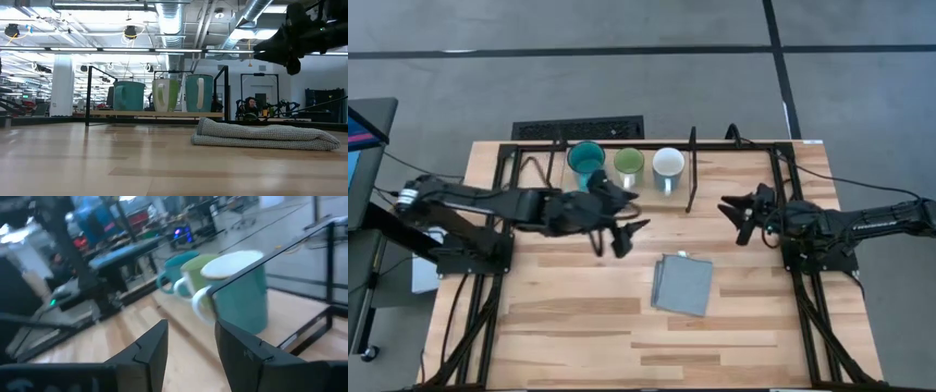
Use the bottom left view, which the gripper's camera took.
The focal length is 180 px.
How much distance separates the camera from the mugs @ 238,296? 254 mm
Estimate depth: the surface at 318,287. 1683 mm
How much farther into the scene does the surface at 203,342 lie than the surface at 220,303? 108 mm
